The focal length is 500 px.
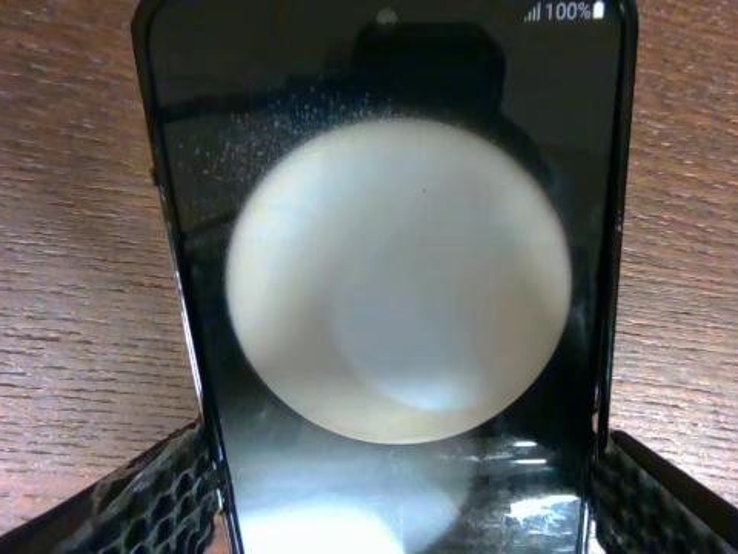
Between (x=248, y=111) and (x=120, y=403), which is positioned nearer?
(x=248, y=111)

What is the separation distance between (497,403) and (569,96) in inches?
2.04

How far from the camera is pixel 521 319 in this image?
0.264ft

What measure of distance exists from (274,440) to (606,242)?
0.067 metres

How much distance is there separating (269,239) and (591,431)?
6.6 centimetres

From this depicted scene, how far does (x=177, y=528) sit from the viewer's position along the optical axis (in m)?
0.083

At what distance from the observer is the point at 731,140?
0.079 meters

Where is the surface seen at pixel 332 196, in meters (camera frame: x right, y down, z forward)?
(-0.005, -0.012, 0.076)

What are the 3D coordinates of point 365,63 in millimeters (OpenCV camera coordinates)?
(0, -31, 74)

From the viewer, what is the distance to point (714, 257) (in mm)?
85

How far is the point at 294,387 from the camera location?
0.285 ft

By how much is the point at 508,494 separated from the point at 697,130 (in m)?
0.073

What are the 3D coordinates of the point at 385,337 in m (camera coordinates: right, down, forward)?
(0.003, 0.010, 0.082)

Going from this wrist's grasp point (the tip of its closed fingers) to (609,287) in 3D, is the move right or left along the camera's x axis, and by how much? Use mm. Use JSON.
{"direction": "right", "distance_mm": 33}

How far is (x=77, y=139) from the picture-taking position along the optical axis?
3.35 inches

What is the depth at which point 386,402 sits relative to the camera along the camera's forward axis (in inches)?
3.39

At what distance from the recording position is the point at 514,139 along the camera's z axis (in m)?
0.074

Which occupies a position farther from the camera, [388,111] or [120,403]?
[120,403]

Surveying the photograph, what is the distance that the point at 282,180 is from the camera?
77mm

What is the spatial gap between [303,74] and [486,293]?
43 mm

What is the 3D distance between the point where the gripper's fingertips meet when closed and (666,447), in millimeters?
52

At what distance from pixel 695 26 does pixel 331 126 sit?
6.0 cm

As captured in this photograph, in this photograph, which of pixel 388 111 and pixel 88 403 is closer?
pixel 388 111

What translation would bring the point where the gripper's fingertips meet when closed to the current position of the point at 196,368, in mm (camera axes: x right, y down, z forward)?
(-40, -17, 1)
